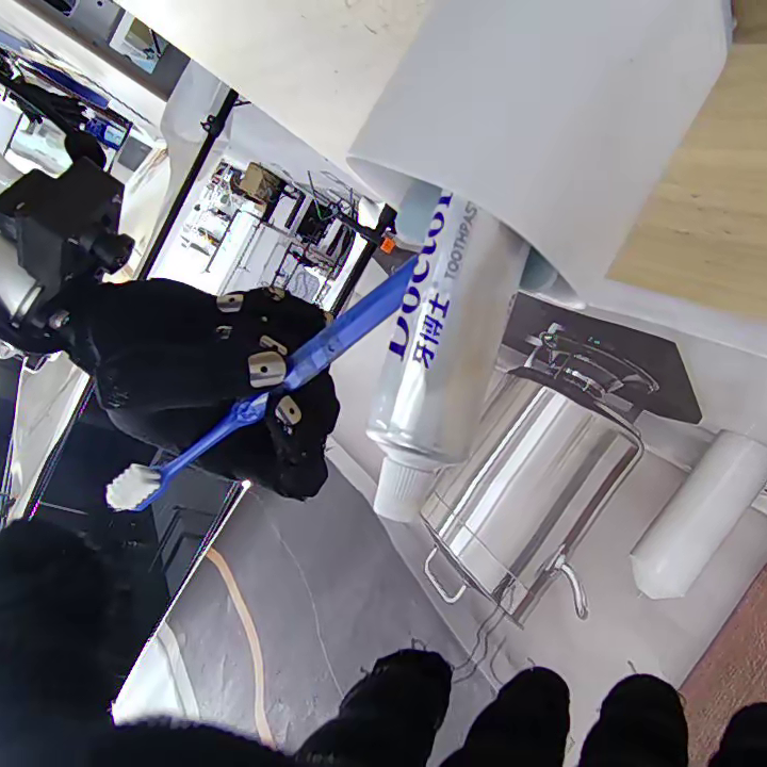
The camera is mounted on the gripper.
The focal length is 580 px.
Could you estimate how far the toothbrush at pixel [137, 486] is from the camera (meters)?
Roughly 0.293m.

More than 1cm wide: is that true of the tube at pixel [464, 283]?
Yes.

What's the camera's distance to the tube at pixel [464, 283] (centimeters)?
Close to 17.3cm.

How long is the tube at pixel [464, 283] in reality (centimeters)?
close to 9.9cm

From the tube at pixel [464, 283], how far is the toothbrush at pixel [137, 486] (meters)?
Just about 0.217m.

